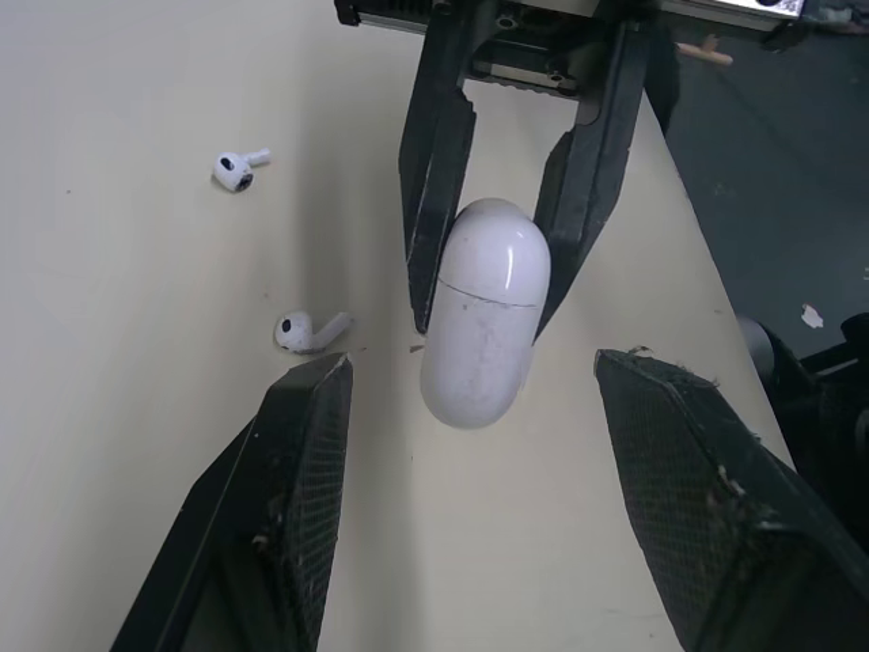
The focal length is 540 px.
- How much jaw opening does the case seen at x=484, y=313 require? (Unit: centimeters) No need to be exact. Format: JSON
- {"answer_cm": 2}
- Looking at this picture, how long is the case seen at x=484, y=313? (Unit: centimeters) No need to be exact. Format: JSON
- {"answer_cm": 4}
